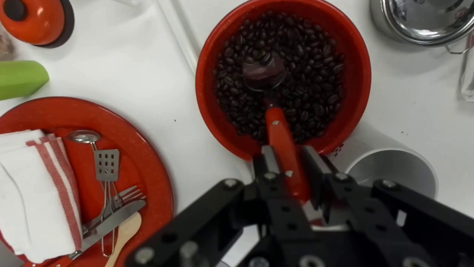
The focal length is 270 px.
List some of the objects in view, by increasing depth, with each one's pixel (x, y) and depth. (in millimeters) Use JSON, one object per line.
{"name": "silver metal pot", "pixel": [425, 23], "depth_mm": 253}
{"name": "red bowl", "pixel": [357, 76], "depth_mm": 255}
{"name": "green plastic object", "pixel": [20, 78], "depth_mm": 297}
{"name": "white mug", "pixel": [368, 155], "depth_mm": 310}
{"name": "metal ladle", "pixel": [83, 136], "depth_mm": 331}
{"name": "red plate", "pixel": [140, 165], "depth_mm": 334}
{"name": "white striped towel", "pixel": [48, 226], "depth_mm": 335}
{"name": "metal slotted spatula", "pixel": [107, 161], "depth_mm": 348}
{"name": "silver knife", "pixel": [112, 222], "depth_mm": 353}
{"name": "wooden spoon", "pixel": [128, 228], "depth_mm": 360}

